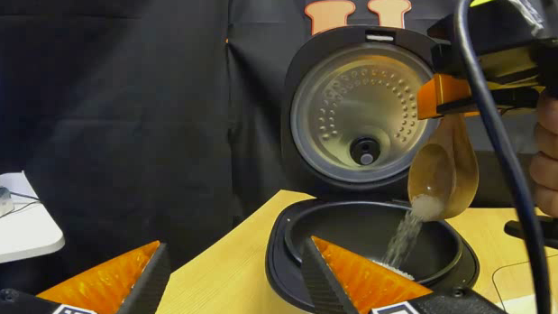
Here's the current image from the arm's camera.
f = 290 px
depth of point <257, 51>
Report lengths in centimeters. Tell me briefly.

Looks like 87.4 cm.

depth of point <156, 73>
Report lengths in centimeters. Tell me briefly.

Looks like 74.9 cm.

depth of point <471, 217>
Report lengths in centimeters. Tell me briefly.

Looks like 58.7 cm.

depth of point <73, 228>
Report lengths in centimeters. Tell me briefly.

Looks like 66.4 cm.

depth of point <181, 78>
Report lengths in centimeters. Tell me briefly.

Looks like 81.6 cm.

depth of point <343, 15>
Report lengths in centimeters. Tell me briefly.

Looks like 74.3 cm.

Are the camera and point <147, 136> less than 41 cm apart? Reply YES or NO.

NO

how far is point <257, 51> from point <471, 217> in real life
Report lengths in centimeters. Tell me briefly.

84.7 cm

